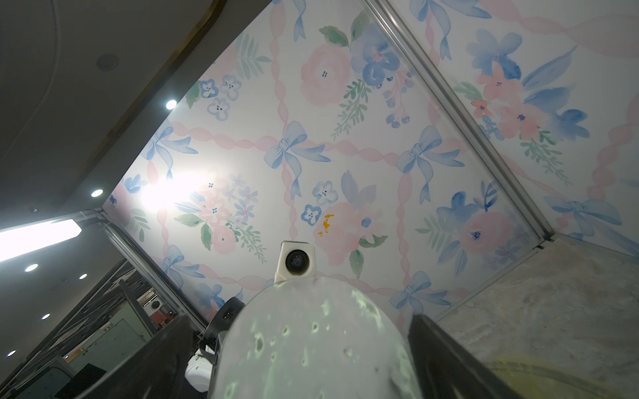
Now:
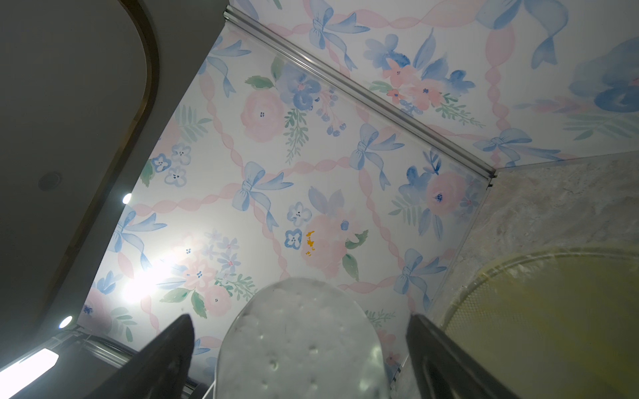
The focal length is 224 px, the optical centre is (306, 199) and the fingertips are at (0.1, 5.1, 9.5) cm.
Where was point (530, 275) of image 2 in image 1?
[556, 393]
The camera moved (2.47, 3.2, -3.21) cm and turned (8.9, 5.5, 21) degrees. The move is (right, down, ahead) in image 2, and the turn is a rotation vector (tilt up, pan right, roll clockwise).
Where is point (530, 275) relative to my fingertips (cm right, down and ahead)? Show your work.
Same point in image 1: (556, 393)
Lens distortion: small, but non-square pixels can throw off triangulation
Depth ≈ 23.0 cm
Right of the camera ≈ 23.2 cm
Down from the camera ≈ 7.3 cm
Offset = (right, down, depth) - fingertips = (23.2, 7.3, 23.0) - (0.1, 5.1, 9.5) = (23.1, 2.2, 13.5) cm
Would the fingertips close on that exact spot? no
